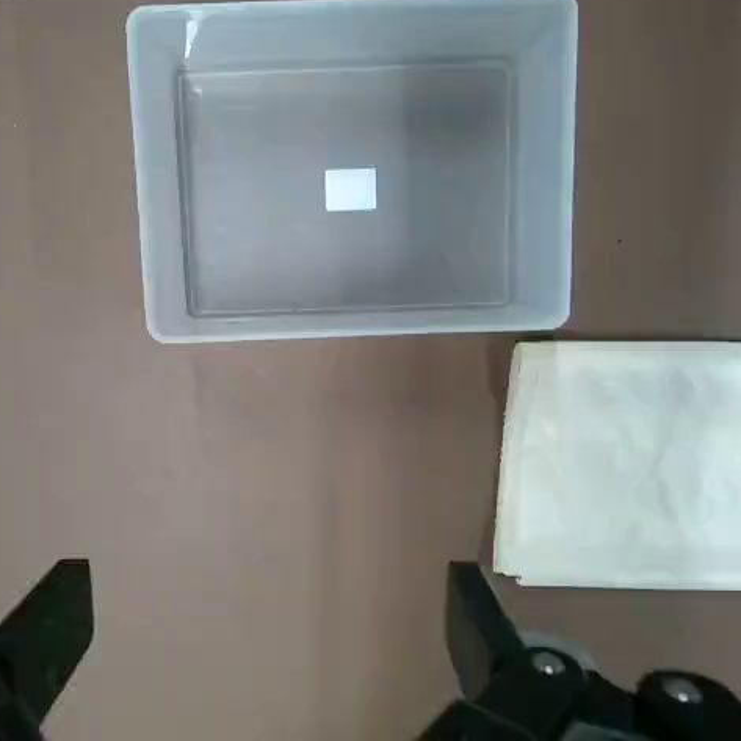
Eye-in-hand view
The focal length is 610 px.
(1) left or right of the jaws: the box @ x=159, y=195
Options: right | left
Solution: left
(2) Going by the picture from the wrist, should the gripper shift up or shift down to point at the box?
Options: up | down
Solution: up
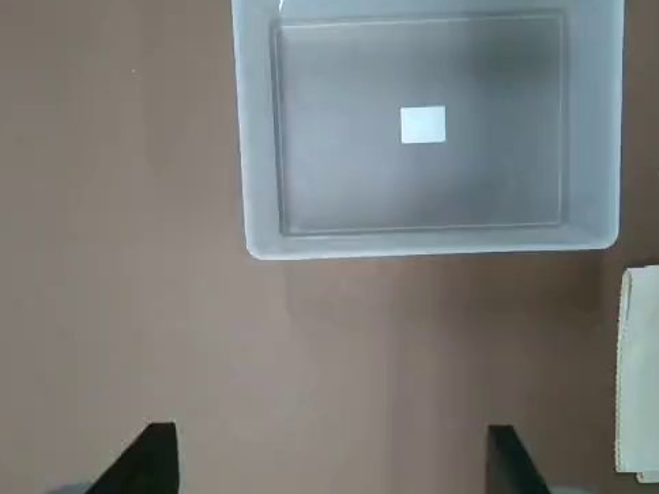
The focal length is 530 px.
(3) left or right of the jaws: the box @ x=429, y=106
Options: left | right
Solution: right
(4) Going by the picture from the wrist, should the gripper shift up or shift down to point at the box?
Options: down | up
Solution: up
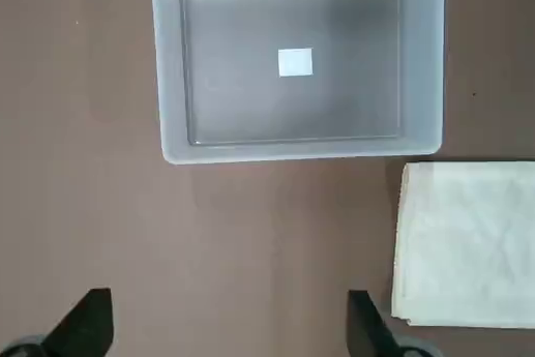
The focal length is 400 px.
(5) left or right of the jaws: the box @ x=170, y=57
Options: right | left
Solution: left
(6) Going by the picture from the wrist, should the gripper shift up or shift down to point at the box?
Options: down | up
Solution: up
